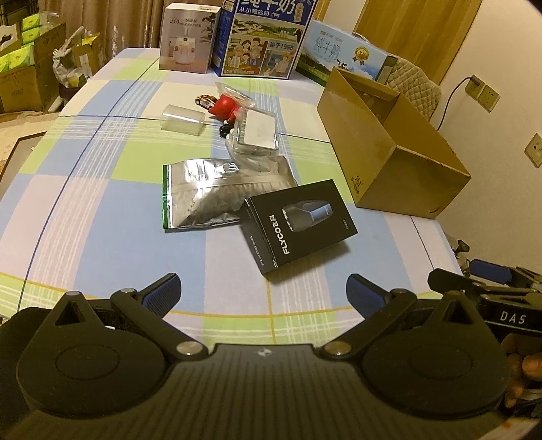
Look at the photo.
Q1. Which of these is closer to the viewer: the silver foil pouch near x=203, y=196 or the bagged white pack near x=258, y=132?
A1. The silver foil pouch, I think.

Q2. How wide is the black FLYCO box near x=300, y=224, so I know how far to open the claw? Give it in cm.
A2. 7.7cm wide.

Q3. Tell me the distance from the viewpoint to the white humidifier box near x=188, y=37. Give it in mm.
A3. Depth: 498mm.

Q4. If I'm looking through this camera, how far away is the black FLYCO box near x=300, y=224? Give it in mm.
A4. Roughly 275mm.

